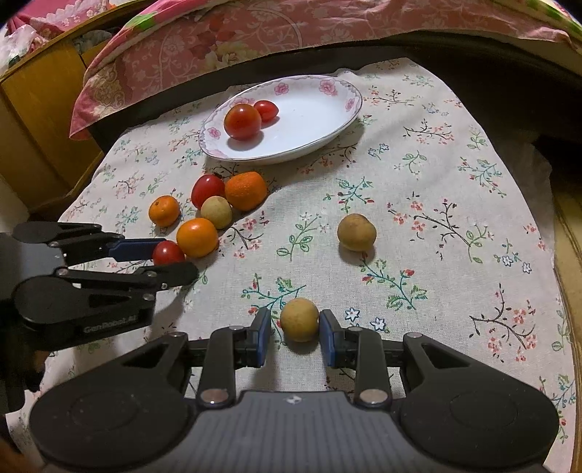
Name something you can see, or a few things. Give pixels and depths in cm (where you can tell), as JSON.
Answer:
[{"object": "tan round fruit", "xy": [299, 319], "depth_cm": 13.9}, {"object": "floral tablecloth", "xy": [437, 255], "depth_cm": 17.5}, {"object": "yellow wooden cabinet", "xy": [32, 127]}]

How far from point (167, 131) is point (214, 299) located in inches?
13.14

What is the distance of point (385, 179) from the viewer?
220 millimetres

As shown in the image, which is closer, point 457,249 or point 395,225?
point 457,249

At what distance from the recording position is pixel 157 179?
30.7cm

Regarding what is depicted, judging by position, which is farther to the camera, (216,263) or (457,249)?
(216,263)

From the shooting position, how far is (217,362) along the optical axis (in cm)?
7.3

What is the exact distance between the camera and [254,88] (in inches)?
12.53

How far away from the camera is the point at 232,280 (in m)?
0.204

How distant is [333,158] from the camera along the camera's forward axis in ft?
0.788

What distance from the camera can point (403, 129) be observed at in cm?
25.0

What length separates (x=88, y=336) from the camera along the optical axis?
0.107 meters

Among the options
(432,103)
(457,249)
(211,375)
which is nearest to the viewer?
(211,375)

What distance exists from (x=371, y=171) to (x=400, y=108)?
0.380 feet

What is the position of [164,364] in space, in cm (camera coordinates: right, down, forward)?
(-3.7, 3.2, 6.6)

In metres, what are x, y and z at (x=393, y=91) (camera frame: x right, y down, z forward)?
(0.131, -0.213, 0.296)

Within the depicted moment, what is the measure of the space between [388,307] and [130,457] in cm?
16.1

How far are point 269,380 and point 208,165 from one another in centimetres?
24.3
